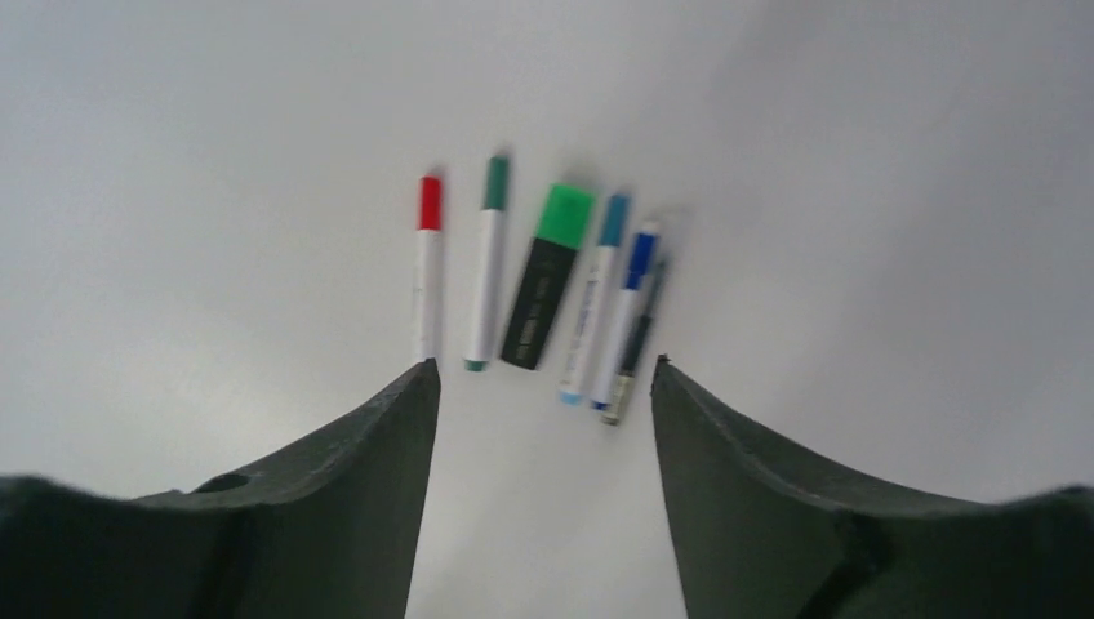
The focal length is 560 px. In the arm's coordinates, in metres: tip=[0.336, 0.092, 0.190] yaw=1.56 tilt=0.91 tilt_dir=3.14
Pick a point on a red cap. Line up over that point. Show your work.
Red cap: at (431, 183)
Spot straight below the gripper: (547, 345)
Gap right in the picture ≈ -0.068 m
Gap up in the picture ≈ 0.093 m
Picture right, in the arm's axes = (cos(yaw), sin(yaw)) = (cos(1.56), sin(1.56)) = (0.011, 1.000)
Picture up, in the arm's axes = (-sin(yaw), cos(yaw)) = (-1.000, 0.011)
Move = gap right · picture right + gap up · picture up = -0.068 · (0.011, 1.000) + 0.093 · (-1.000, 0.011) = (-0.094, -0.067) m
New position = tip + move = (0.336, 0.092) + (-0.094, -0.067) = (0.242, 0.025) m
Length of the move = √((-0.094)² + (-0.067)²) = 0.115 m
Lined up before moving (within 0.02 m)? 0.115 ≥ 0.02, so no
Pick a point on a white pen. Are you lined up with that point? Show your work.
White pen: at (648, 232)
Spot straight below the gripper: (547, 345)
Gap right in the picture ≈ 0.057 m
Gap up in the picture ≈ 0.065 m
Picture right, in the arm's axes = (cos(yaw), sin(yaw)) = (cos(1.56), sin(1.56)) = (0.011, 1.000)
Picture up, in the arm's axes = (-sin(yaw), cos(yaw)) = (-1.000, 0.011)
Move = gap right · picture right + gap up · picture up = 0.057 · (0.011, 1.000) + 0.065 · (-1.000, 0.011) = (-0.064, 0.058) m
New position = tip + move = (0.336, 0.092) + (-0.064, 0.058) = (0.272, 0.150) m
Length of the move = √((-0.064)² + 0.058²) = 0.086 m
Lined up (within 0.02 m)? 0.086 ≥ 0.02, so no
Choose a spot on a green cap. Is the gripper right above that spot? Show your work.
Green cap: at (568, 209)
Spot straight below the gripper: (547, 345)
Gap right in the picture ≈ 0.011 m
Gap up in the picture ≈ 0.077 m
Picture right, in the arm's axes = (cos(yaw), sin(yaw)) = (cos(1.56), sin(1.56)) = (0.011, 1.000)
Picture up, in the arm's axes = (-sin(yaw), cos(yaw)) = (-1.000, 0.011)
Move = gap right · picture right + gap up · picture up = 0.011 · (0.011, 1.000) + 0.077 · (-1.000, 0.011) = (-0.077, 0.012) m
New position = tip + move = (0.336, 0.092) + (-0.077, 0.012) = (0.259, 0.104) m
Length of the move = √((-0.077)² + 0.012²) = 0.078 m
Lined up (within 0.02 m)? 0.078 ≥ 0.02, so no
